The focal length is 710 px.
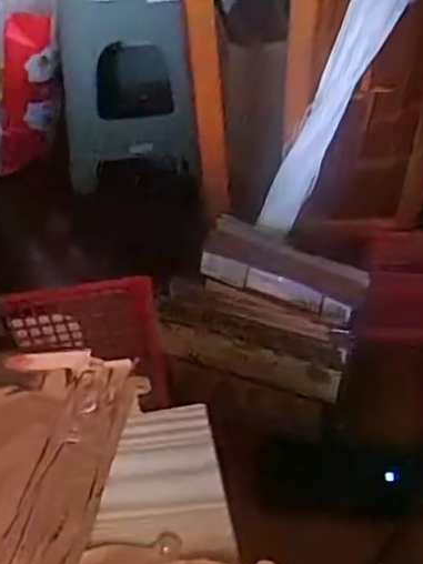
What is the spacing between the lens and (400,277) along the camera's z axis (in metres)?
0.999

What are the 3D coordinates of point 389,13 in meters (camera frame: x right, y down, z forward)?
(0.204, -0.309, 0.855)

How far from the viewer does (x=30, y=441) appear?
1.439ft

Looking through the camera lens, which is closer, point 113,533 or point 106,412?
point 113,533

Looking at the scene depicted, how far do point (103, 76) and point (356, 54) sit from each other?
3.429 feet

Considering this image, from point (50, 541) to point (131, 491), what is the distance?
55 millimetres

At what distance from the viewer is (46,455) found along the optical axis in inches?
17.02

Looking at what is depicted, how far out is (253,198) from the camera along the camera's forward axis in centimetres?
228.2

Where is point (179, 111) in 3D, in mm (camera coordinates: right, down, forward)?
(-88, -445, 1883)

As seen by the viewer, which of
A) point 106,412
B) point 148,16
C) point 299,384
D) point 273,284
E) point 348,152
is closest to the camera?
point 106,412

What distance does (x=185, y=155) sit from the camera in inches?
78.10

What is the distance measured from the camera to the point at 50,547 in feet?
1.273

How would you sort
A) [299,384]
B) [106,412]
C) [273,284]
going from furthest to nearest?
[273,284]
[299,384]
[106,412]

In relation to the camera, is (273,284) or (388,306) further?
(388,306)

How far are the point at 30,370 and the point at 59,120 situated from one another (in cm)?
146.1

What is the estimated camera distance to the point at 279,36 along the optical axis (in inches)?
70.27

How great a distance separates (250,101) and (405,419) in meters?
1.274

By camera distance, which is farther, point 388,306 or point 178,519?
point 388,306

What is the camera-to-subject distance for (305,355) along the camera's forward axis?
0.724 m

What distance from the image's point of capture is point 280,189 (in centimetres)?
92.7

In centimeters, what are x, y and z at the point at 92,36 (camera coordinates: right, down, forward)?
(-28.6, -58.4, 170.4)

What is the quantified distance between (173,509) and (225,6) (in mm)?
1520

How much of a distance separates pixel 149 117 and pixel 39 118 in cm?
28.6
